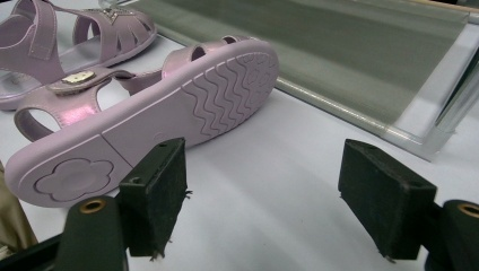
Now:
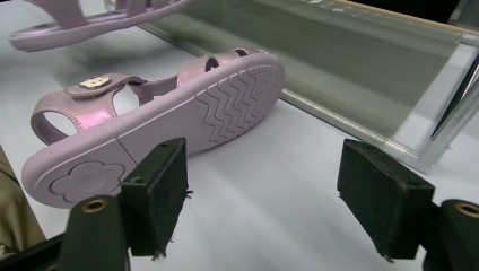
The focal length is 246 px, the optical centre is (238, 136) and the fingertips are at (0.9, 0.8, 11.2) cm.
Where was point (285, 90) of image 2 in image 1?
[280, 79]
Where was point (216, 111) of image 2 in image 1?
[205, 102]
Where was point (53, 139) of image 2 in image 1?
[41, 137]
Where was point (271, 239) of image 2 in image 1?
[270, 235]
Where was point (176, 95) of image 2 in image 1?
[161, 86]
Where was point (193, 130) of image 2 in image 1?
[182, 123]
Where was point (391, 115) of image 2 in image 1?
[393, 101]
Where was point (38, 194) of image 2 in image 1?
[24, 194]
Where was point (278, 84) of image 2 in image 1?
[271, 72]
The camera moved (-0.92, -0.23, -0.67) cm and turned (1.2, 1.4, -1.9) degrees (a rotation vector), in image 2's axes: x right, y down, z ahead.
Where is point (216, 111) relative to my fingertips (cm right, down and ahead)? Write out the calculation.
Same point in image 1: (205, 102)
Lens distortion: small
Corrected for the turn = (205, 102) rotated by (-1.2, -1.4, 1.9) degrees = (200, 106)
Disparity in x = 200 - 216 = -16 px
Pixels from centre = 200 - 238 = -38 px
Depth = (focal length * move right - pixels from centre * move ahead) / disparity = (246 * (-0.92) - (-38) * (-0.67)) / (-16) = (-226.32 - 25.46) / (-16) = -251.78 / (-16) = 15.7 cm
Right of the camera = (x - centre x) * depth / focal length = (216 - 238) * 15.7 / 246 = -1.4 cm
Down from the camera = (y - centre y) * depth / focal length = (111 - 136) * 15.7 / 246 = -1.6 cm
Offset = (right, down, depth) - fingertips = (-1.4, -1.6, 15.7) - (0.9, 0.8, 11.2) = (-2.3, -2.4, 4.5) cm
Would the fingertips close on that exact spot? no
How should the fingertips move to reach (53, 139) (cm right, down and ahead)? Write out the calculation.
Same point in image 1: (41, 137)
Lens distortion: small
Corrected for the turn = (41, 137) rotated by (-1.2, -1.4, 1.9) degrees = (31, 135)
Disparity in x = 31 - 53 = -22 px
Pixels from centre = 31 - 238 = -207 px
Depth = (focal length * move right - pixels from centre * move ahead) / disparity = (246 * (-0.92) - (-207) * (-0.67)) / (-22) = (-226.32 - 138.69) / (-22) = -365.01 / (-22) = 16.6 cm
Right of the camera = (x - centre x) * depth / focal length = (53 - 238) * 16.6 / 246 = -12.5 cm
Down from the camera = (y - centre y) * depth / focal length = (139 - 136) * 16.6 / 246 = 0.2 cm
Offset = (right, down, depth) - fingertips = (-12.5, 0.2, 16.6) - (0.9, 0.8, 11.2) = (-13.4, -0.6, 5.4) cm
Would the fingertips close on that exact spot? no
